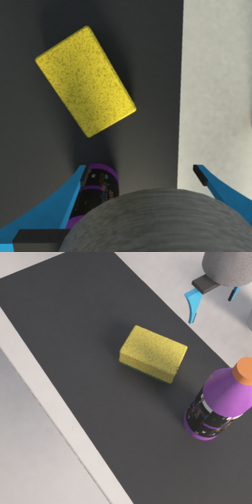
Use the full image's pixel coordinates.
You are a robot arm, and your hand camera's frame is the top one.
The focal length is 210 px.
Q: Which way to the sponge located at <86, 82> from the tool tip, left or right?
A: My answer: left.
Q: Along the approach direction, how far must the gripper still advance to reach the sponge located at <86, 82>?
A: The sponge located at <86, 82> is 106 mm ahead.
